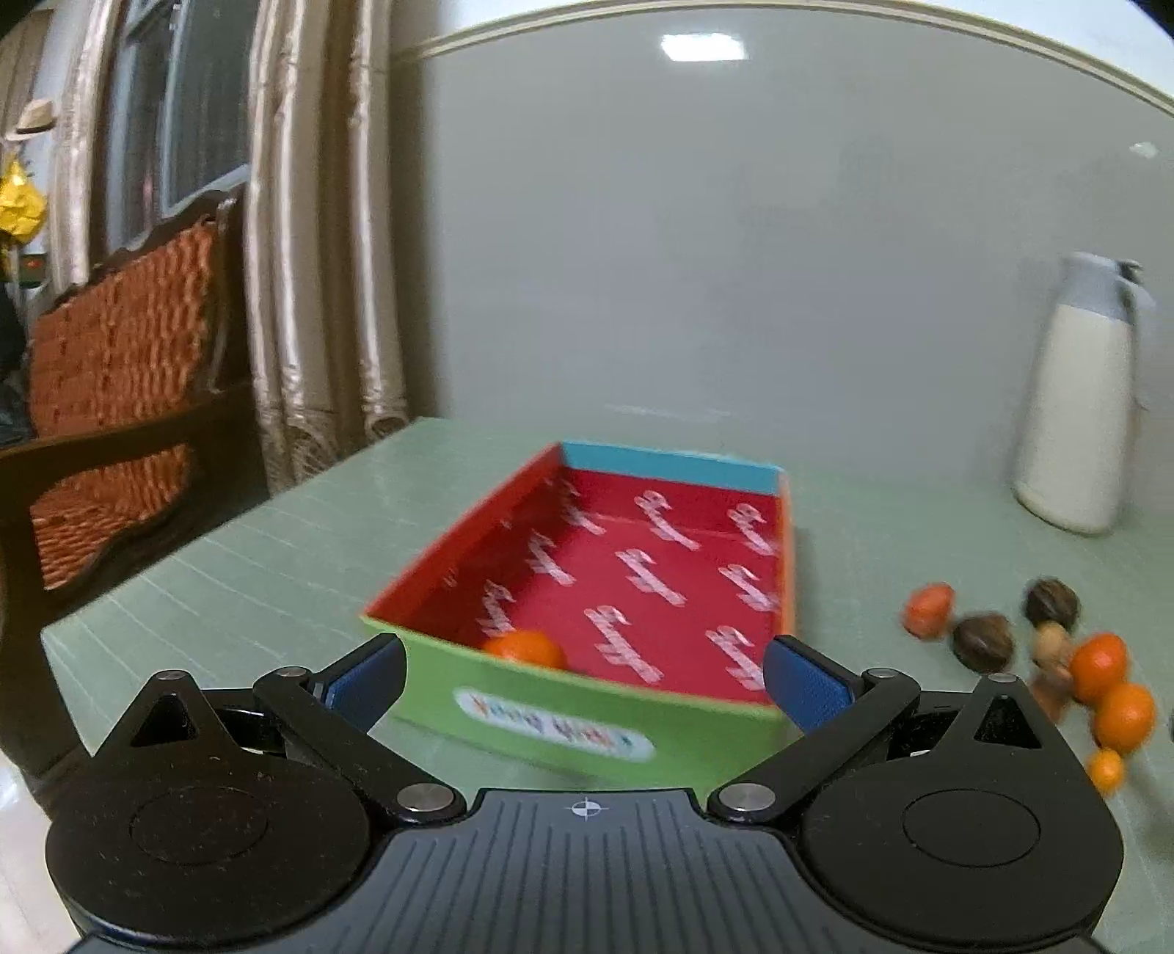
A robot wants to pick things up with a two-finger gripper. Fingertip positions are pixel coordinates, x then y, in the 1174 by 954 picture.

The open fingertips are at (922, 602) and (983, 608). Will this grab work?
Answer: No

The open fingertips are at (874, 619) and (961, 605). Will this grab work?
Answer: Yes

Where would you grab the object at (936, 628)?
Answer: [[889, 613], [955, 616]]

